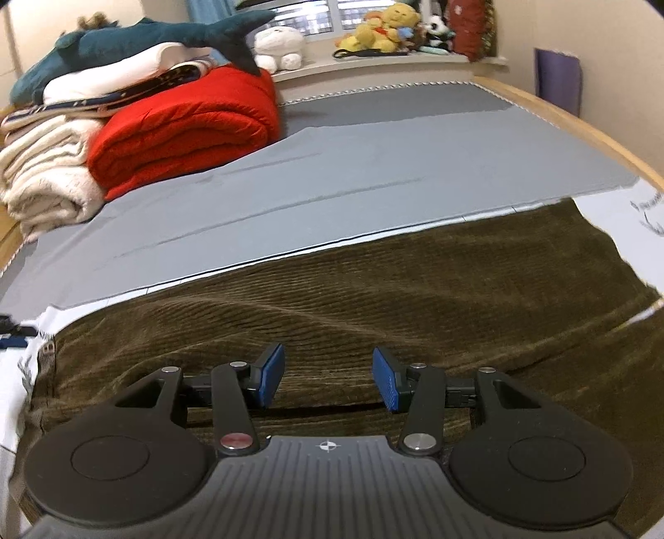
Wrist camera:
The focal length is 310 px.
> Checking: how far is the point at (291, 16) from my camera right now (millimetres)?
about 1461 mm
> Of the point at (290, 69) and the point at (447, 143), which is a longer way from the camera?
the point at (290, 69)
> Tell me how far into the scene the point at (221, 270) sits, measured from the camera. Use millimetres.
about 455 mm
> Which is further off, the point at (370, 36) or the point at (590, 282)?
the point at (370, 36)
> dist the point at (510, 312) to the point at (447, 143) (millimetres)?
about 503 mm
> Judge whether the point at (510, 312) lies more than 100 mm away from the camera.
yep
